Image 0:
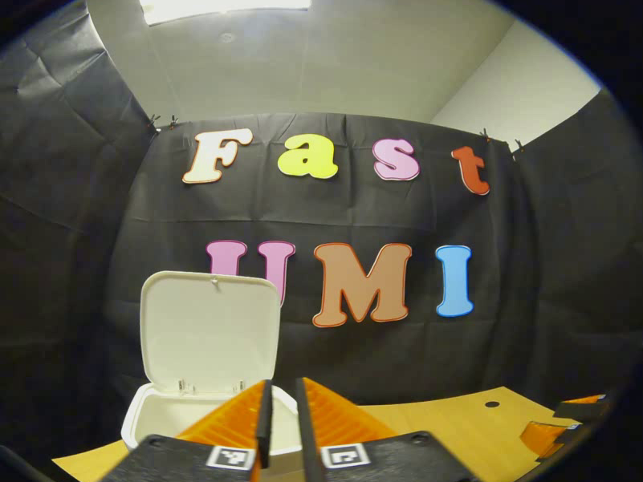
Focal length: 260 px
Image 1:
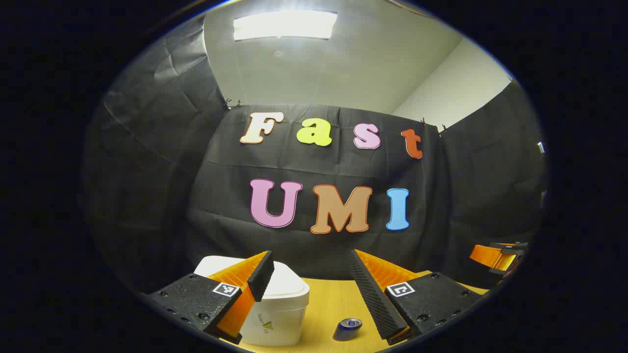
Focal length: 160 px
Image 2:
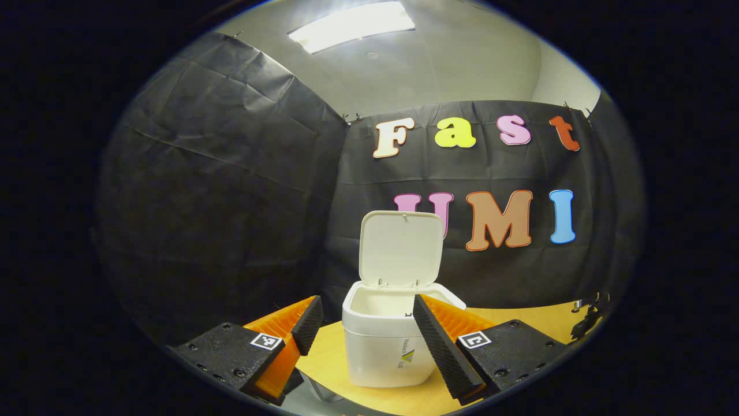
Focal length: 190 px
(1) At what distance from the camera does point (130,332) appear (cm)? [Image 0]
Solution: 68.3 cm
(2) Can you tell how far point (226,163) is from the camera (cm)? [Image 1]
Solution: 88.3 cm
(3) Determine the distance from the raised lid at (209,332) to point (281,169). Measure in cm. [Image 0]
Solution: 77.8 cm
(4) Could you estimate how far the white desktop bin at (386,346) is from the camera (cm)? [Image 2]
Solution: 23.5 cm
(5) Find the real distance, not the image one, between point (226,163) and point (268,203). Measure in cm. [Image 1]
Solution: 42.1 cm
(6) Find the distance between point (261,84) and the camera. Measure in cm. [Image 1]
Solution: 186.8 cm
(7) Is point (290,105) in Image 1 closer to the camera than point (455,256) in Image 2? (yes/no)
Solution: no
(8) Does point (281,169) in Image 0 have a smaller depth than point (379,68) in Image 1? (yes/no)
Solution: yes
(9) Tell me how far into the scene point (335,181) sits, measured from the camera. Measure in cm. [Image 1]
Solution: 85.2 cm
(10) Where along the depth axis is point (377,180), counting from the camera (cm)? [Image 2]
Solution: 103.6 cm
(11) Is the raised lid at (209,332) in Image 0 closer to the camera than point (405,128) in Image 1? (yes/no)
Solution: yes
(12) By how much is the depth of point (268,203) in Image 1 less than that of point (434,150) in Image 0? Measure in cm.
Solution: 16.3 cm
